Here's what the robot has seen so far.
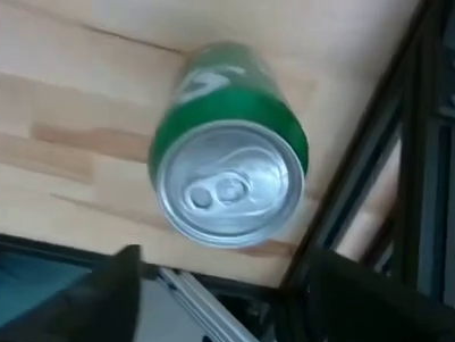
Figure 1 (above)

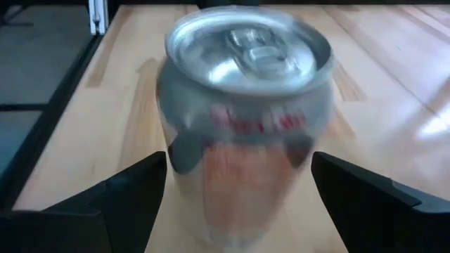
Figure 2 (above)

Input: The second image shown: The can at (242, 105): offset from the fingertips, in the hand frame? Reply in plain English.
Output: 0.5 cm to the left, 3.6 cm up and 2.8 cm back in the gripper frame.
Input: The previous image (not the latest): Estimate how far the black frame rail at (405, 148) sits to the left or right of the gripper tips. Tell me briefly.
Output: Approximately 9.6 cm to the right.
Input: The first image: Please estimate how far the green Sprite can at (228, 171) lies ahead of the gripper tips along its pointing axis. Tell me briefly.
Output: 3.0 cm or so.
